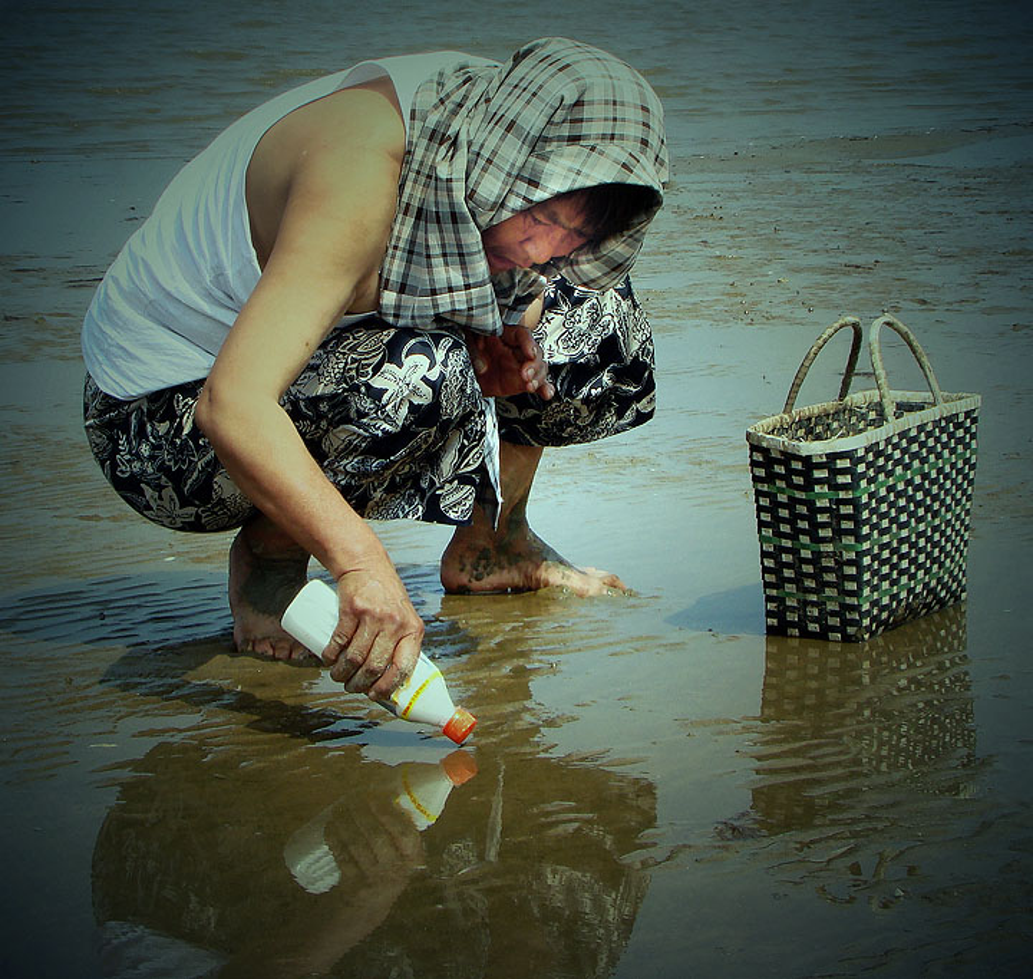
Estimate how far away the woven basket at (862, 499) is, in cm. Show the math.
Endpoints: (856, 317), (856, 643)
Physical size: about 33.0 cm
Apparent size = 643 - 317 = 326 px
Focal length: about 3470 px
Depth = focal length * physical size / apparent size = 3470 * 33.0 / 326 = 351.3 cm
